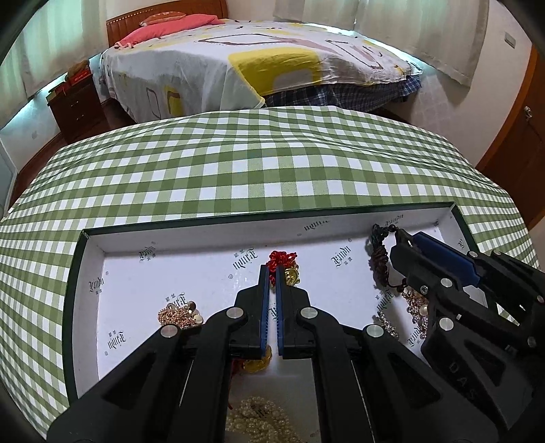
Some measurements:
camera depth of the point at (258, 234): 0.139 metres
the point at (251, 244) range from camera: 0.147 metres
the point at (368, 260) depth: 0.148 metres
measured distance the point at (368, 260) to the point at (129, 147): 0.292 metres
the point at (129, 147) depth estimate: 0.211 metres
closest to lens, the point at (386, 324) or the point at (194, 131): the point at (386, 324)
